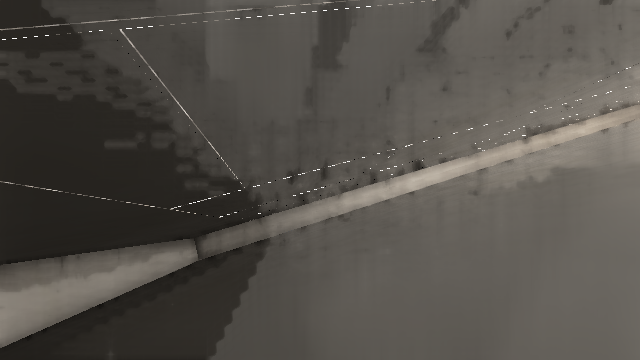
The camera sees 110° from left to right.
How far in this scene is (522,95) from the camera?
32.0 cm

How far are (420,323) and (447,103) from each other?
23.7cm

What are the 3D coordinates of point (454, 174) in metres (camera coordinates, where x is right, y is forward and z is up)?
(0.931, 1.582, 0.038)

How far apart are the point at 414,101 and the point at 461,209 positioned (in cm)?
15.5

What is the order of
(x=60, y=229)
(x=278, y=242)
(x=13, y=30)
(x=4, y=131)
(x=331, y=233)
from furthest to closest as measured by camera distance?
(x=278, y=242)
(x=331, y=233)
(x=60, y=229)
(x=4, y=131)
(x=13, y=30)

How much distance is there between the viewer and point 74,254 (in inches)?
19.12

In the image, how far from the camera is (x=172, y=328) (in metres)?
0.167

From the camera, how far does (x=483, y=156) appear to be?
1.659 meters

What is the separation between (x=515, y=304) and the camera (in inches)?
2.97

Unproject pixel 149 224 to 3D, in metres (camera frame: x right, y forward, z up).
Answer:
(-0.306, 0.411, -0.080)

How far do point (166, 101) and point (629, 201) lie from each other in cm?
26.0

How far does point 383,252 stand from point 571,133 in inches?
104.54

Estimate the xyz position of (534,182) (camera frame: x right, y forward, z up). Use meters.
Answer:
(0.291, 0.310, -0.003)

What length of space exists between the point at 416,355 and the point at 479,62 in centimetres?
19.7

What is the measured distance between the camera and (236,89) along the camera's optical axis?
115mm

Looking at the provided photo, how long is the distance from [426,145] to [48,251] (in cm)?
71.6

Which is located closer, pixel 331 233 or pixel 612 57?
pixel 612 57

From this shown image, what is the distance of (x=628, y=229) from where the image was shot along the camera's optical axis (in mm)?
102

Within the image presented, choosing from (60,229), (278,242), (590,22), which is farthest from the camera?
(278,242)

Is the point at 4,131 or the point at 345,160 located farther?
the point at 345,160

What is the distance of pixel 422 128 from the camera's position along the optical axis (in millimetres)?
330

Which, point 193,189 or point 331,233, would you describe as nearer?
point 193,189

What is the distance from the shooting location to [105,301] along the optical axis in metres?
0.533
